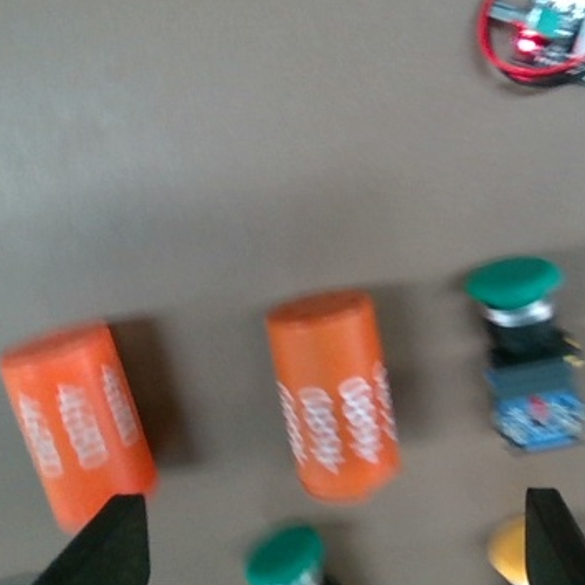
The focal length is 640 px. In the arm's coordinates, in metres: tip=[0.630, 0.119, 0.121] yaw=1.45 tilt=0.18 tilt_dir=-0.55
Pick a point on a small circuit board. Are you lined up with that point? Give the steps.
Small circuit board: pixel (575, 17)
Where the gripper would land: (373, 353)
Offset right in the image ~ 0.079 m
Offset up in the image ~ 0.129 m
Image right, in the arm's axes = (cos(yaw), sin(yaw)) = (cos(1.45), sin(1.45)) = (0.121, 0.993)
Image up, in the arm's axes = (-sin(yaw), cos(yaw)) = (-0.993, 0.121)
Move = offset right * image right + offset up * image up = 0.079 * (0.121, 0.993) + 0.129 * (-0.993, 0.121) = (-0.119, 0.094) m
Target = tip + move = (0.630, 0.119) + (-0.119, 0.094) = (0.511, 0.213) m
Length of the move = sqrt((-0.119)**2 + 0.094**2) = 0.152 m
Lined up (within 0.02 m)? 0.152 >= 0.02, so no
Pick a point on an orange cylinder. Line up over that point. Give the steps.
Orange cylinder: pixel (336, 404)
Where the gripper would land: (373, 353)
Offset right in the image ~ -0.015 m
Offset up in the image ~ -0.018 m
Image right, in the arm's axes = (cos(yaw), sin(yaw)) = (cos(1.45), sin(1.45)) = (0.121, 0.993)
Image up, in the arm's axes = (-sin(yaw), cos(yaw)) = (-0.993, 0.121)
Move = offset right * image right + offset up * image up = -0.015 * (0.121, 0.993) + (-0.018) * (-0.993, 0.121) = (0.016, -0.017) m
Target = tip + move = (0.630, 0.119) + (0.016, -0.017) = (0.646, 0.102) m
Length of the move = sqrt(0.016**2 + (-0.017)**2) = 0.023 m
Lined up already (within 0.02 m)? 0.023 >= 0.02, so no
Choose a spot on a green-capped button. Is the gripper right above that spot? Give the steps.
Green-capped button: pixel (516, 281)
Where the gripper would land: (373, 353)
Offset right in the image ~ 0.057 m
Offset up in the image ~ 0.028 m
Image right, in the arm's axes = (cos(yaw), sin(yaw)) = (cos(1.45), sin(1.45)) = (0.121, 0.993)
Image up, in the arm's axes = (-sin(yaw), cos(yaw)) = (-0.993, 0.121)
Move = offset right * image right + offset up * image up = 0.057 * (0.121, 0.993) + 0.028 * (-0.993, 0.121) = (-0.021, 0.060) m
Target = tip + move = (0.630, 0.119) + (-0.021, 0.060) = (0.609, 0.179) m
Length of the move = sqrt((-0.021)**2 + 0.060**2) = 0.064 m
Lined up (within 0.02 m)? 0.064 >= 0.02, so no
